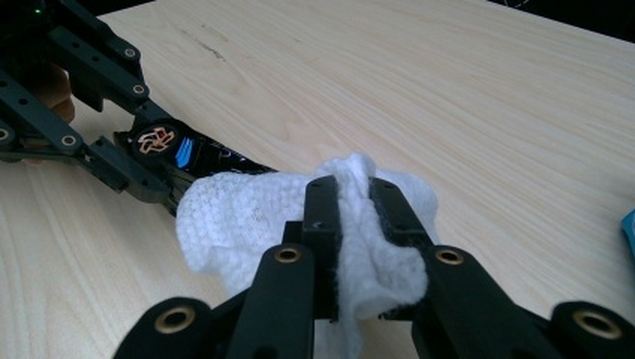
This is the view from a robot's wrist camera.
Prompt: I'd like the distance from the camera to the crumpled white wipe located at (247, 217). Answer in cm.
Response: 11.2 cm

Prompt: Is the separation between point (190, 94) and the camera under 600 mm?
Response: yes

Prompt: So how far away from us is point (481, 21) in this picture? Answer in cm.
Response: 38.4 cm

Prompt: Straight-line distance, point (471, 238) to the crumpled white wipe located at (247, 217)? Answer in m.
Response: 0.138 m

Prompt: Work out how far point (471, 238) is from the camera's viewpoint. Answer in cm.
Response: 18.8 cm

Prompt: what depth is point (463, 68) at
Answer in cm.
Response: 31.4 cm

